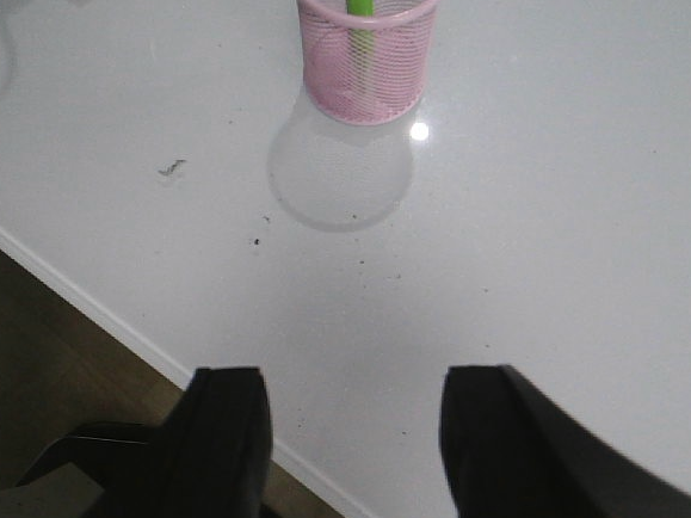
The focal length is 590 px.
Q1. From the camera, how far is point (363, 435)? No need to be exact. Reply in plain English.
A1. Estimated at 322 mm.

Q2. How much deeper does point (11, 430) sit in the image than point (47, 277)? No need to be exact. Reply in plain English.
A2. Looks like 742 mm.

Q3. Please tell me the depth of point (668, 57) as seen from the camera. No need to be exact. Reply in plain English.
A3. 404 mm or so.

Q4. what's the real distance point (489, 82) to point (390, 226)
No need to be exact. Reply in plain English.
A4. 125 mm

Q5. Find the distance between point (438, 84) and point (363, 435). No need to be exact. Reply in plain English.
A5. Estimated: 233 mm.

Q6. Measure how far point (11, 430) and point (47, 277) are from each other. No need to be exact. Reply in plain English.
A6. About 915 mm apart.

